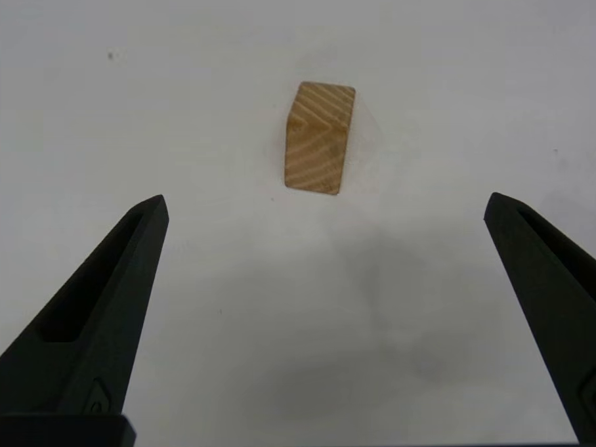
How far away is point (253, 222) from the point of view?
0.194m

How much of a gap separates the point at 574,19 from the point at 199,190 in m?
0.181

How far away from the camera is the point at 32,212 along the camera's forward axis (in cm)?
20.3

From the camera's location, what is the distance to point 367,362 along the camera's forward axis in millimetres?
190

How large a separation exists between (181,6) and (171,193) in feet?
0.285

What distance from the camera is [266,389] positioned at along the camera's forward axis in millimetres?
194

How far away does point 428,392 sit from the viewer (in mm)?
187

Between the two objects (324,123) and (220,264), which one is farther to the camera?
(220,264)

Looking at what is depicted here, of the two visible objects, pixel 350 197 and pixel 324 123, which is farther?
pixel 350 197

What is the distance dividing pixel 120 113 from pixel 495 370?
0.207 meters

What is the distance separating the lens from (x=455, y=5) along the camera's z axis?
0.185 metres

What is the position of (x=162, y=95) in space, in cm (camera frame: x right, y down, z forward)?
(-6.3, -6.0, 19.7)

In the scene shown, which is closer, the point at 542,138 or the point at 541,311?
the point at 541,311

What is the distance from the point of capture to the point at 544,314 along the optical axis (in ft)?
0.313

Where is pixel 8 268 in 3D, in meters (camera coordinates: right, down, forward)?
(-0.140, 0.022, 0.204)

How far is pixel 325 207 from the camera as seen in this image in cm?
19.1

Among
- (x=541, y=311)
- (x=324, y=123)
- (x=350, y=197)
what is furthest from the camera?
(x=350, y=197)

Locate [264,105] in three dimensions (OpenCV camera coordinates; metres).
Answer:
(-0.015, -0.054, 0.193)

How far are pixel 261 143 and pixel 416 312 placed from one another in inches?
4.05

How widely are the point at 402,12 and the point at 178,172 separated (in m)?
0.124

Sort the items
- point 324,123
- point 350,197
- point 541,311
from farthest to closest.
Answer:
1. point 350,197
2. point 324,123
3. point 541,311

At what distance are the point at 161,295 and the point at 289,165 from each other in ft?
0.279

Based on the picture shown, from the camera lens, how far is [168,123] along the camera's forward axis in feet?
0.646
